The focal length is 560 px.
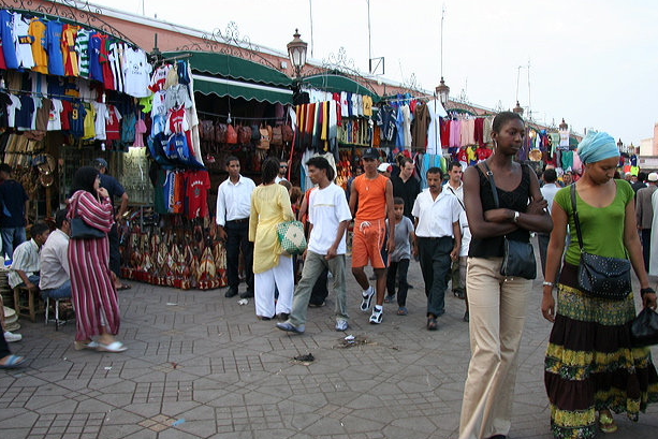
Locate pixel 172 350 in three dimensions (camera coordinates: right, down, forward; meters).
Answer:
(-1.55, 1.30, 5.52)

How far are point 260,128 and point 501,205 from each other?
24.4 feet

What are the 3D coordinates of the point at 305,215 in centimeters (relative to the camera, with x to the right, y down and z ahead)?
(-29, -5, 677)

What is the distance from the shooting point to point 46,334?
240 inches

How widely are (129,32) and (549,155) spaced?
50.7 feet

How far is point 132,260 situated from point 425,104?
7.58 meters

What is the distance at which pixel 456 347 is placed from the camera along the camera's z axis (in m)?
5.64

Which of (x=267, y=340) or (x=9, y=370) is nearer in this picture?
(x=9, y=370)

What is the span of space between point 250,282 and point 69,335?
2546 mm

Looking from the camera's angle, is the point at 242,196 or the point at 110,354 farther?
the point at 242,196

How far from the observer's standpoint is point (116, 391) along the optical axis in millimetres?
4425

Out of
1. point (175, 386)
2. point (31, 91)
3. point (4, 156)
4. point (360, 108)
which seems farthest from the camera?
point (360, 108)

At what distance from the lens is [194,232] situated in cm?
892

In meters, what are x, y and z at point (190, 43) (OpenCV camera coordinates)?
(-2.95, -3.75, 11.85)

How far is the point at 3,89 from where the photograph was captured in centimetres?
725

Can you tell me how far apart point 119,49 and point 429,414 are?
6.80 meters

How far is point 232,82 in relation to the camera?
372 inches

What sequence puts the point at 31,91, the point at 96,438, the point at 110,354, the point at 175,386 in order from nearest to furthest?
1. the point at 96,438
2. the point at 175,386
3. the point at 110,354
4. the point at 31,91

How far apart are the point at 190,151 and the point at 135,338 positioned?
344cm

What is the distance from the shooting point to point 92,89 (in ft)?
27.3

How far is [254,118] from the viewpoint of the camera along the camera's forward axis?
10.1 m

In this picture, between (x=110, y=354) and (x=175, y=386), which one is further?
(x=110, y=354)

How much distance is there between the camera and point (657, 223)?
379 inches
